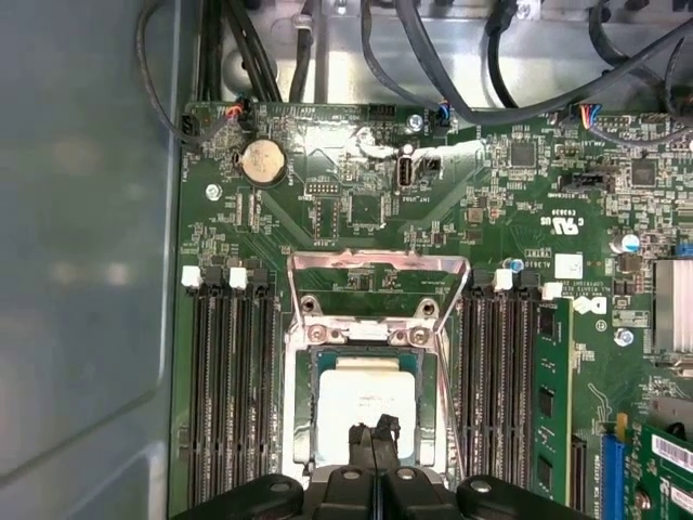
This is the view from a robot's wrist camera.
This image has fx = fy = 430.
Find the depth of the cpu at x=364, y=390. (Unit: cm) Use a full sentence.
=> The scene depth at the cpu at x=364, y=390 is 19.2cm.
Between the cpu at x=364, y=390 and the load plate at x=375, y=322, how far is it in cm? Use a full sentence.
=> In the real scene, the load plate at x=375, y=322 and the cpu at x=364, y=390 are separated by 3.1cm, point to point.
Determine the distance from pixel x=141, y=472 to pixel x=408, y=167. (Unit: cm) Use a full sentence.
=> Going straight from pixel x=141, y=472 to pixel x=408, y=167 covers 17.7cm.
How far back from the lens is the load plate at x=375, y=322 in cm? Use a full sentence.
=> The scene depth at the load plate at x=375, y=322 is 19.9cm.
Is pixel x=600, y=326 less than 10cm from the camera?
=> No
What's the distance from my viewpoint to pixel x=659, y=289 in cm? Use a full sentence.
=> The camera sees pixel x=659, y=289 at a depth of 19.9cm.
